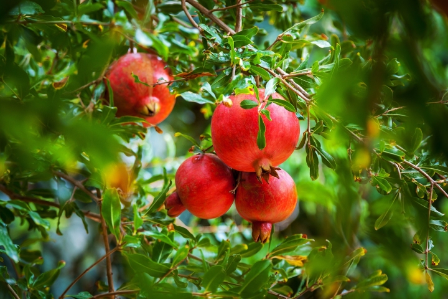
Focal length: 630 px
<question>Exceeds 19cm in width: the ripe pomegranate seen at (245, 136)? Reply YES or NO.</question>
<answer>NO</answer>
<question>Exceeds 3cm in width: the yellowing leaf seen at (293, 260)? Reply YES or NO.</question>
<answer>NO</answer>
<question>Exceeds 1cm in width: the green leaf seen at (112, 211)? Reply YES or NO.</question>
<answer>YES</answer>
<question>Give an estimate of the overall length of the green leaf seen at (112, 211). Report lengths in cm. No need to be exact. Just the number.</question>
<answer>5</answer>
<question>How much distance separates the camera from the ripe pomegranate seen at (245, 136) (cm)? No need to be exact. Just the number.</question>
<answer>62</answer>
